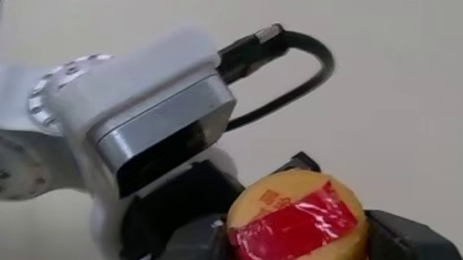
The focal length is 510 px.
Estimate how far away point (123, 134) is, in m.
0.148
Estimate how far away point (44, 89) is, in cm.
20.5
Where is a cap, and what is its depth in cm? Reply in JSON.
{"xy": [298, 223], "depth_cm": 9.9}
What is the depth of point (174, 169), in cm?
18.8
